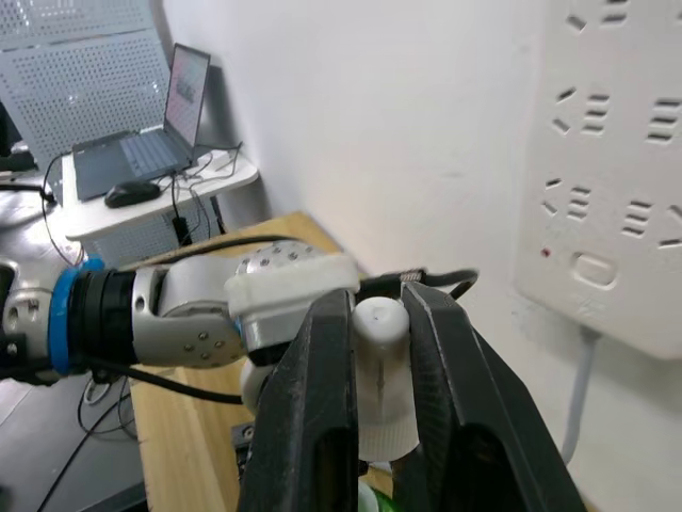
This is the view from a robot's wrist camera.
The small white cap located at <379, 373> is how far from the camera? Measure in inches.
3.7 in
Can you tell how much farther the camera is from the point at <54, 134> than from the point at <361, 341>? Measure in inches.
41.7 in
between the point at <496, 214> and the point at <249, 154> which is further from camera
The point at <249, 154>
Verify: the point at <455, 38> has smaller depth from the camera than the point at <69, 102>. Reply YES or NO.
YES
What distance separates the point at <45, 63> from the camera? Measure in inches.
42.3 in
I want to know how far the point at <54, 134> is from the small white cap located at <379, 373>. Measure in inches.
54.2 in
